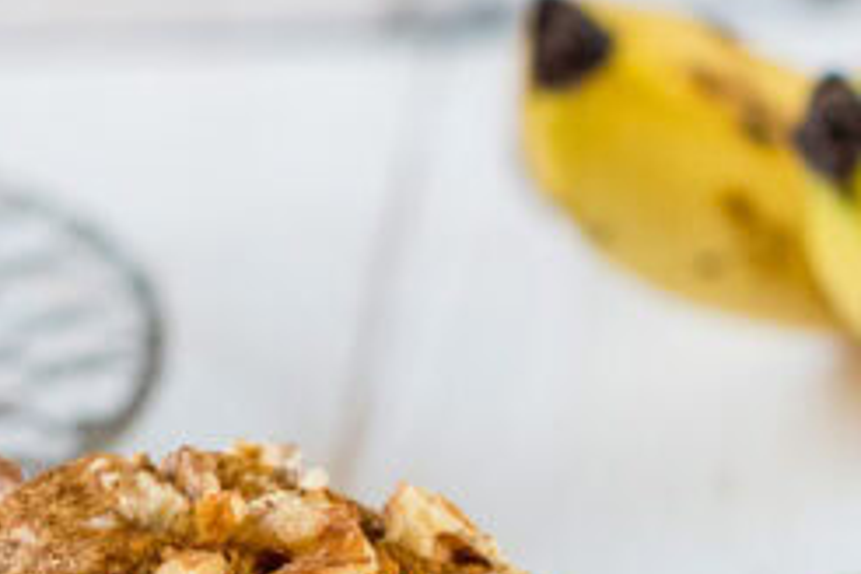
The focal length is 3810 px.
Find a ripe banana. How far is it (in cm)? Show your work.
Location: (673, 152)
Opposite edges: (537, 1), (827, 323)
Apparent size = √((827 - 537)² + (323 - 1)²) = 433 px
Physical size ≈ 7.0 cm
Depth = focal length · physical size / apparent size = 3810 · 7.0 / 433 = 61.6 cm
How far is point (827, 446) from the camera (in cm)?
58.0
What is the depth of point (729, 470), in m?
0.569
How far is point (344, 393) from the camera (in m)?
0.606
